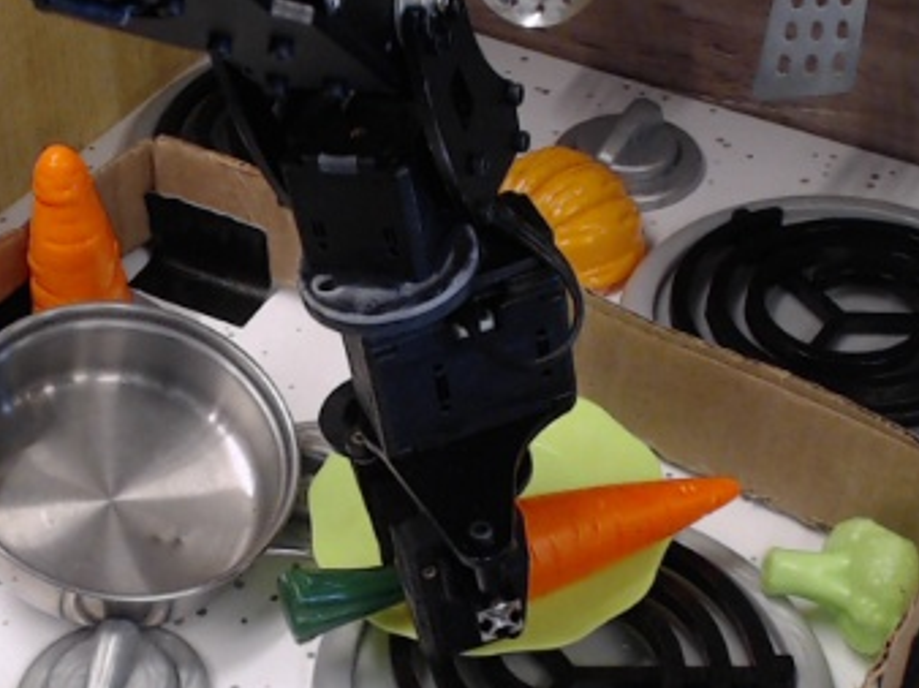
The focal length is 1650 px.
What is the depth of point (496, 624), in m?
0.367
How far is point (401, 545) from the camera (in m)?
0.381
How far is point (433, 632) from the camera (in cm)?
39.4
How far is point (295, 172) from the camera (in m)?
0.332
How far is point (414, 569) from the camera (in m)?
0.376
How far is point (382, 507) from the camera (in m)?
0.431
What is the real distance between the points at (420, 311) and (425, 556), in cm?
6.2
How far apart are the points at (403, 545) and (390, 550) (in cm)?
6.2
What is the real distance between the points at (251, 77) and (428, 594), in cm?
12.4
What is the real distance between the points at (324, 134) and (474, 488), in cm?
8.5
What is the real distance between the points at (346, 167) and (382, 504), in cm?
12.5
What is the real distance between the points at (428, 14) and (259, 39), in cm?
3.4
